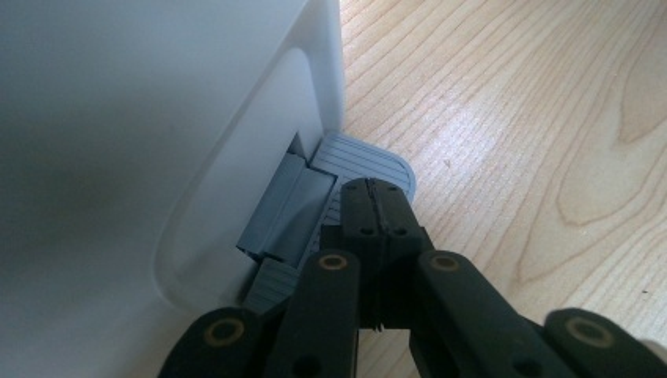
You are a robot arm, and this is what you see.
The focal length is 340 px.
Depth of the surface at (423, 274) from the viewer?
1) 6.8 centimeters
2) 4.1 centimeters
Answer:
1)
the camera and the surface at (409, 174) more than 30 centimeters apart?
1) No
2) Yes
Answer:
1)
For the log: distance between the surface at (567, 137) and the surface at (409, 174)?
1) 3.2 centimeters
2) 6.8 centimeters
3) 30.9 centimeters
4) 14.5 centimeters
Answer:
2)
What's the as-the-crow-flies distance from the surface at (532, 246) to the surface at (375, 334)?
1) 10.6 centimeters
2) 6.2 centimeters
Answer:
2)
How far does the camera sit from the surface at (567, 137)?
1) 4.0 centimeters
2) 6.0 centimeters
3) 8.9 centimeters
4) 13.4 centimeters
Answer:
4)
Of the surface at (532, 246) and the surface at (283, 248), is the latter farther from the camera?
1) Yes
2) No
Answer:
2)
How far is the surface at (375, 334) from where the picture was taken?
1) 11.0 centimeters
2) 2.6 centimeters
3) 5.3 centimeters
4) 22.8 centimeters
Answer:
1)
